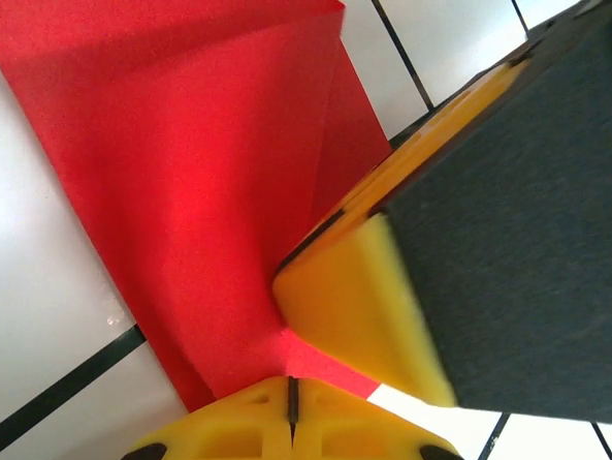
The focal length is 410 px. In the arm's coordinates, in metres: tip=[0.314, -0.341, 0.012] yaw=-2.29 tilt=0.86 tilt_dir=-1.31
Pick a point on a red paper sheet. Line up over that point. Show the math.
Red paper sheet: pixel (202, 128)
Spot straight below the gripper: (293, 399)
Offset right in the image ≈ -0.024 m
Offset up in the image ≈ 0.063 m
Image right, in the arm's axes = (cos(yaw), sin(yaw)) = (cos(-2.29), sin(-2.29)) = (-0.659, -0.752)
Image up, in the arm's axes = (-sin(yaw), cos(yaw)) = (0.752, -0.659)
Move = offset right × image right + offset up × image up = -0.024 × (-0.659, -0.752) + 0.063 × (0.752, -0.659) = (0.063, -0.023) m
New position = tip + move = (0.314, -0.341) + (0.063, -0.023) = (0.377, -0.364) m
Distance to move = √(0.063² + (-0.023)²) = 0.067 m
Already lined up (within 0.02 m)? 0.067 ≥ 0.02, so no
